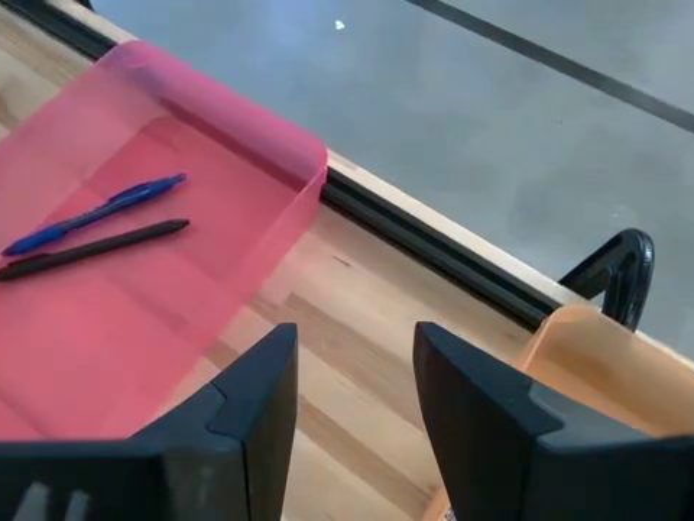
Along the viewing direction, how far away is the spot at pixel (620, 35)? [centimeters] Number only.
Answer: 170.2
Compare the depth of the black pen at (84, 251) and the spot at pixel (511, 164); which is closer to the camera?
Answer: black pen at (84, 251)
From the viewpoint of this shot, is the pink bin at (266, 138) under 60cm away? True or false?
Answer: True.
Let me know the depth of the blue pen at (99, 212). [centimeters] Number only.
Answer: 33.5
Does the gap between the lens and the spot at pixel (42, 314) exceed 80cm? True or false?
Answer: False.
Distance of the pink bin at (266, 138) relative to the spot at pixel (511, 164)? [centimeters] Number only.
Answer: 125.5
